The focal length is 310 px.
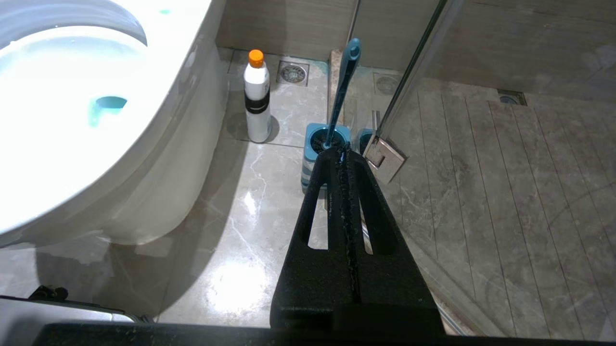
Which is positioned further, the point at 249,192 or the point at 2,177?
the point at 249,192

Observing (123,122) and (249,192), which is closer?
(123,122)

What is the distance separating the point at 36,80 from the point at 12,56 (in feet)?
0.145

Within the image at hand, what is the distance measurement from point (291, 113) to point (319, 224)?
37.0 cm

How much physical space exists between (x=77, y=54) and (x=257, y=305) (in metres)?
0.614

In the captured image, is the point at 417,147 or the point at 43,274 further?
the point at 43,274

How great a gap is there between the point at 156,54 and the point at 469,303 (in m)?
0.782

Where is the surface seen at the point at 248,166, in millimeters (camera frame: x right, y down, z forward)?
(-163, -22, 830)

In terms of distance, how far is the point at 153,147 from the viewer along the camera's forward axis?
1.439 ft

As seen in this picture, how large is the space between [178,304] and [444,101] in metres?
0.641

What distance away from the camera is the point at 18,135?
1.640ft

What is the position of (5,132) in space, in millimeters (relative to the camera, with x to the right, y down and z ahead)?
(-487, -67, 488)

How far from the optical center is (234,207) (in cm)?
77.2

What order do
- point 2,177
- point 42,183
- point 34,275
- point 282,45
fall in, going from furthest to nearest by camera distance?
1. point 282,45
2. point 34,275
3. point 2,177
4. point 42,183

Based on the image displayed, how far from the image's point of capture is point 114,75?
1.977ft

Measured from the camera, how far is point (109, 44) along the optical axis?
0.572 m

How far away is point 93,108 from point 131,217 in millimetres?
246

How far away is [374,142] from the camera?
0.540 metres

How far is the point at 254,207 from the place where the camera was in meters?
0.784

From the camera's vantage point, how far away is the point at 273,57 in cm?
103.1

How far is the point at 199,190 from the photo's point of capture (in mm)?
779

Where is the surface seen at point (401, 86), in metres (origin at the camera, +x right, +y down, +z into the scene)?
(0.130, -0.123, 0.431)

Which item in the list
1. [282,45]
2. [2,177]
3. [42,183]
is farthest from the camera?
[282,45]
